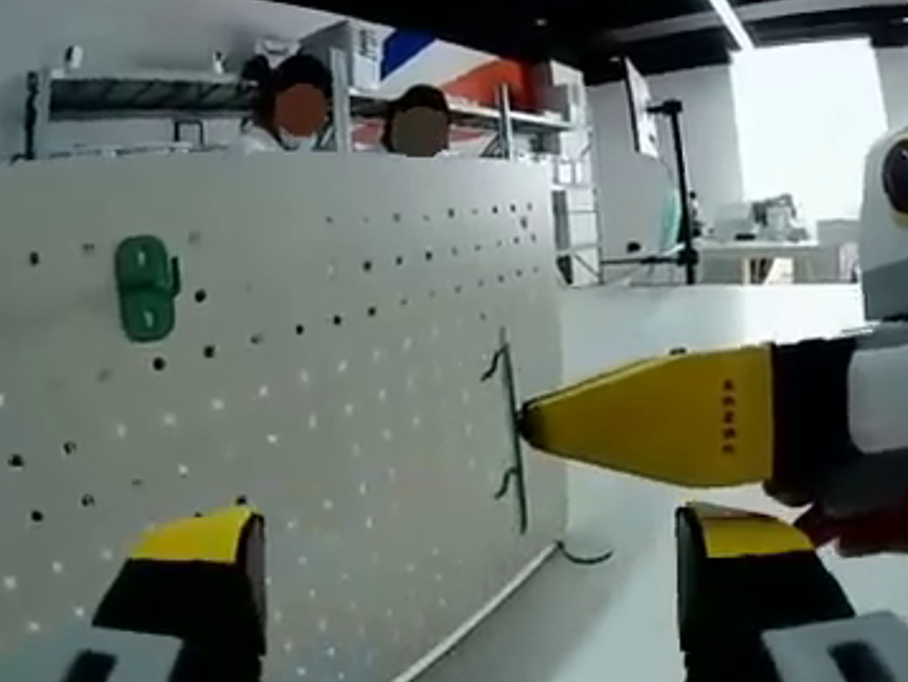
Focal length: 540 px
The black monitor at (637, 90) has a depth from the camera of seventy-five inches.
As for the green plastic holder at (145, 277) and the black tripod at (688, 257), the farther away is the black tripod.
